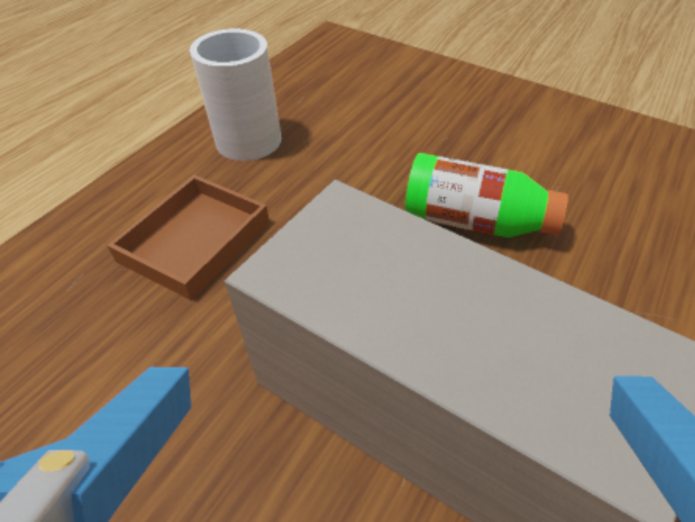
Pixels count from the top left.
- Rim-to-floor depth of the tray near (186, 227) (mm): 14
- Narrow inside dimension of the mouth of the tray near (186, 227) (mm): 62
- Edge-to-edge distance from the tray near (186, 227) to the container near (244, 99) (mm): 44
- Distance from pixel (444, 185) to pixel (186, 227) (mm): 188
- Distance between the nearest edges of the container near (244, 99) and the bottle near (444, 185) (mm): 129
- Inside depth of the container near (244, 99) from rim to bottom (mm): 82
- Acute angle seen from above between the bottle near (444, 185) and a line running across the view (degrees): 19
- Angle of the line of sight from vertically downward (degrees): 41
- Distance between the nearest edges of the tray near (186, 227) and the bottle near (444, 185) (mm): 100
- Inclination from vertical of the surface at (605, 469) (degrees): 90
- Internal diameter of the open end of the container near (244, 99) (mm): 46
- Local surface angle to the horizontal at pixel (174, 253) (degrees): 0
